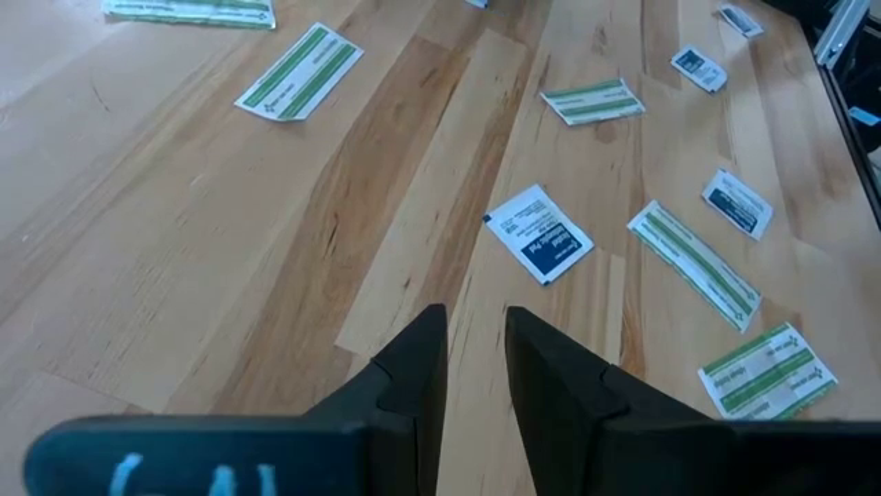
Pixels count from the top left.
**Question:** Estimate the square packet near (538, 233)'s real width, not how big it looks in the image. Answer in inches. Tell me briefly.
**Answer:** The square packet near (538, 233) measures 2.0in across.

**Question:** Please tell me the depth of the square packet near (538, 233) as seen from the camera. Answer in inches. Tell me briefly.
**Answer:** From where the picture was taken, the square packet near (538, 233) is about 9.9in away.

